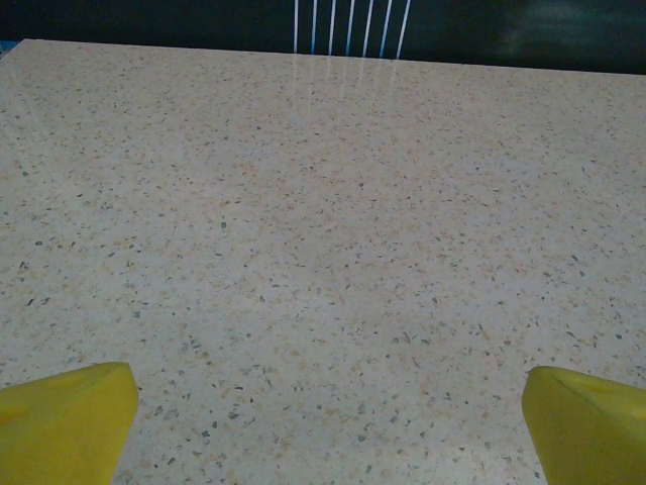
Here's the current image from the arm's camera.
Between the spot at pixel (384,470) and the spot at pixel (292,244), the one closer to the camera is the spot at pixel (384,470).
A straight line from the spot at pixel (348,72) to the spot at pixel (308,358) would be thirty centimetres long.
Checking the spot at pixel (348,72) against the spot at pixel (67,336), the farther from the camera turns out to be the spot at pixel (348,72).
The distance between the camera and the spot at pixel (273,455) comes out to fifteen centimetres.
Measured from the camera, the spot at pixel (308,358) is eighteen centimetres away.
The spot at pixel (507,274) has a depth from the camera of twenty-two centimetres.
